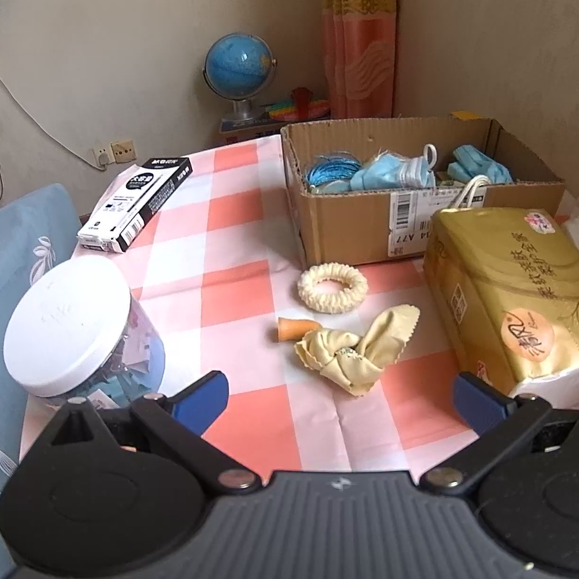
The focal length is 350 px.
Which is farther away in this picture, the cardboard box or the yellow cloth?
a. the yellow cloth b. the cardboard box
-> b.
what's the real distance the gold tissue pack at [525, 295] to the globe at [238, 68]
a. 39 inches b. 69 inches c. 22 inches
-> a.
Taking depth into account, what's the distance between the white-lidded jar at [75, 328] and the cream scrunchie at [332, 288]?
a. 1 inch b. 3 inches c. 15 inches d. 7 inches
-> d.
